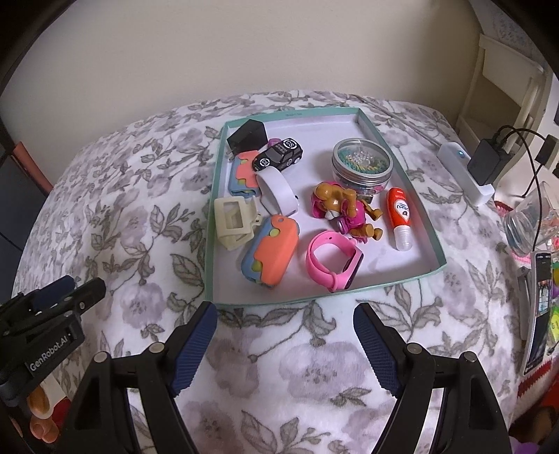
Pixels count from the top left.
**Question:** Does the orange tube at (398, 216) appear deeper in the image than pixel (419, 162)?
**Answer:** nope

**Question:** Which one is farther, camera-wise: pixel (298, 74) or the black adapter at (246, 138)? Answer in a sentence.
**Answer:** Comparing the black adapter at (246, 138) and pixel (298, 74), the more distant object is pixel (298, 74).

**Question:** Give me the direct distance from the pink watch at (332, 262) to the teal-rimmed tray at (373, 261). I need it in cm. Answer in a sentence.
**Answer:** In the real scene, the pink watch at (332, 262) and the teal-rimmed tray at (373, 261) are separated by 4.3 centimeters, point to point.

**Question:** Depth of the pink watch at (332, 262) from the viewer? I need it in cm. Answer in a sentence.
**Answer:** The z-distance from the camera to the pink watch at (332, 262) is 20.8 centimeters.

